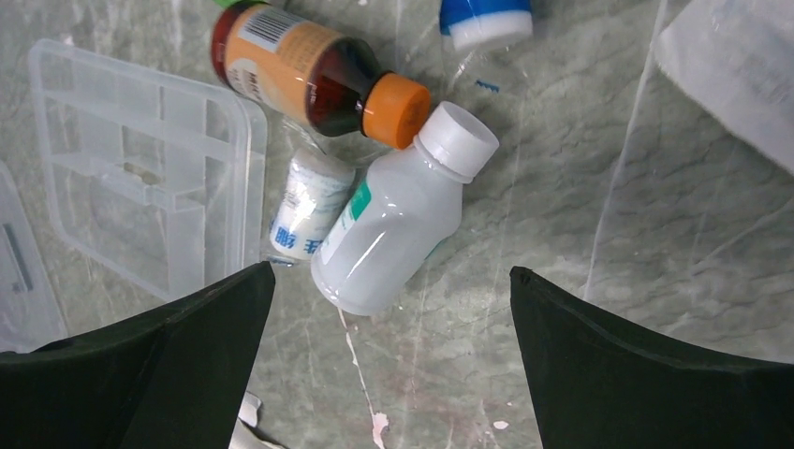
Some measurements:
Question: If you numbered the blue-capped bottle @ [486, 23] and the brown bottle @ [304, 69] from right to left, which would get number 1: the brown bottle @ [304, 69] or the blue-capped bottle @ [486, 23]?
A: the blue-capped bottle
B: the brown bottle
Answer: A

Question: Suppose this photo were printed on window glass so it reads correctly from indoors. Seen from indoors, is the brown bottle @ [304, 69] to the right or left of the blue-capped bottle @ [486, 23]?
A: right
B: left
Answer: B

Question: Turn the image upside down: which of the blue-capped bottle @ [486, 23] or the white bottle @ [401, 214] would now appear lower?
A: the white bottle
B: the blue-capped bottle
Answer: B

Question: If the photo is cropped starting at the lower edge, would the white bottle @ [401, 214] be removed before the blue-capped bottle @ [486, 23]?
A: yes
B: no
Answer: A

